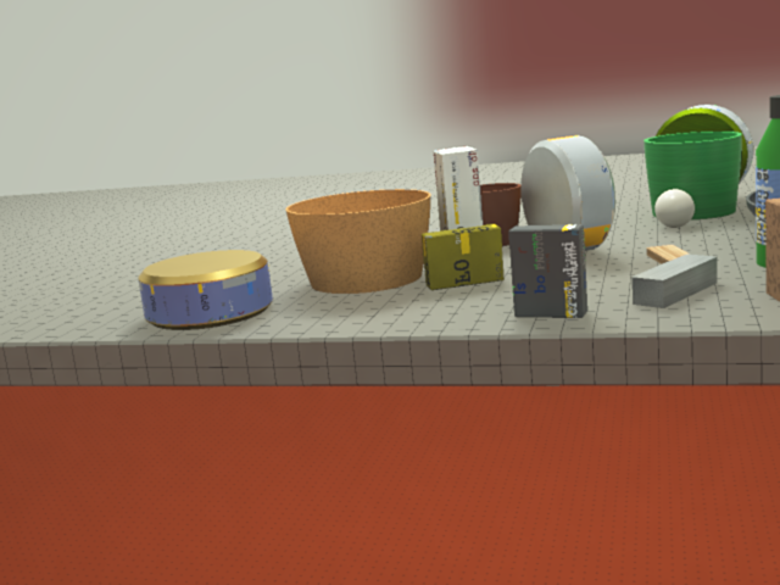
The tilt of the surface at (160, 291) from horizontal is 90°.
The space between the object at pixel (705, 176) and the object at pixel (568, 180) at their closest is 102 mm.
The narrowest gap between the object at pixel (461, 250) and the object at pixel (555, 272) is 79 mm.
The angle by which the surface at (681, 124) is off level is 89°.
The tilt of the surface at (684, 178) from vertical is 5°.
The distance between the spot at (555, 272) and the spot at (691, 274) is 88 mm.
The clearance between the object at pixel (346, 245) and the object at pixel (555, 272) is 104 mm.
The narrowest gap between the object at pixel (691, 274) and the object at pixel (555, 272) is 29 mm.
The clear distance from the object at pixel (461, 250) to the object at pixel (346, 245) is 8 mm.
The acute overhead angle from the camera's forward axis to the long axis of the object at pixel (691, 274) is 47°.
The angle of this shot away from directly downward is 76°.
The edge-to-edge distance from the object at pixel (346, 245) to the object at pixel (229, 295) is 28 mm.
